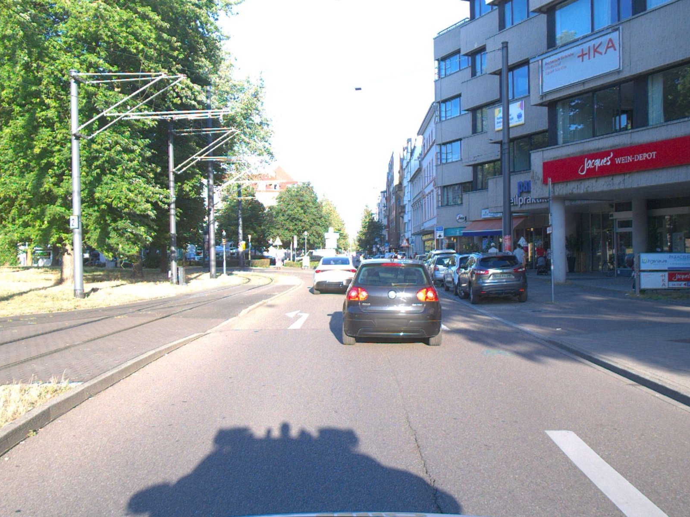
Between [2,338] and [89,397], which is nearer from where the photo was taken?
[89,397]

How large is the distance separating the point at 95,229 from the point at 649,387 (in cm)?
2226

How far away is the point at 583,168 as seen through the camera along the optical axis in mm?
27379

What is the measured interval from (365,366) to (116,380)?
3.42 metres

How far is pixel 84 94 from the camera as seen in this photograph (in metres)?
24.5

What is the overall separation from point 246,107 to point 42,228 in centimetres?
3616

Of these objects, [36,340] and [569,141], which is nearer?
[36,340]

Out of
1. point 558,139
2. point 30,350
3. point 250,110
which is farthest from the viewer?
point 250,110

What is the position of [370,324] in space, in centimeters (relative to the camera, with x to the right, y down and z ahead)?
(41, 101, 1121)

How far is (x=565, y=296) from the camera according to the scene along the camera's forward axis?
76.5 feet

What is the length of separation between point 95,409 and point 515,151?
121 ft

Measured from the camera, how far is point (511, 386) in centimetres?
845

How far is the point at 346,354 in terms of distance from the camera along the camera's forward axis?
11.1 metres

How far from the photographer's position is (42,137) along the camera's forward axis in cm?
2447

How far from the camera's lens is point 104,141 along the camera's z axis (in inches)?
975

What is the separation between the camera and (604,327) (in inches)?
575

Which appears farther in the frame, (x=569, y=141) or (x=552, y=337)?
(x=569, y=141)

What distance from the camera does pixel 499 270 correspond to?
868 inches

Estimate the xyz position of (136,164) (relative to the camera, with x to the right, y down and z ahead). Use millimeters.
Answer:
(-8873, -3830, 29538)

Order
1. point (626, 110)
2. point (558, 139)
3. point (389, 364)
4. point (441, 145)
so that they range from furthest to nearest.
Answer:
point (441, 145)
point (626, 110)
point (558, 139)
point (389, 364)

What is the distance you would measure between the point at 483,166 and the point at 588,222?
10113 mm

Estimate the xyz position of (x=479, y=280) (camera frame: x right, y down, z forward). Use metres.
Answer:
(4.27, 0.66, 22.22)

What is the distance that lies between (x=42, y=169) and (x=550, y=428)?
2370 cm
